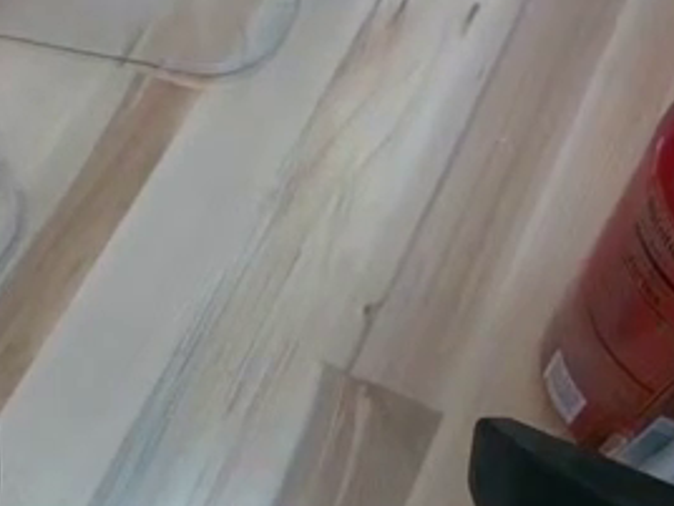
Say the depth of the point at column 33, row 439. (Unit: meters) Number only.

0.256

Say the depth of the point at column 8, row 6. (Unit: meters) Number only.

0.351

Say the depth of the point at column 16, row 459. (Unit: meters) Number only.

0.253

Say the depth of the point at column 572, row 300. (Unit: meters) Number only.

0.237

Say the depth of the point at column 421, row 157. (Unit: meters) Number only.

0.312

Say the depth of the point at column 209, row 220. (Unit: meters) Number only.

0.298

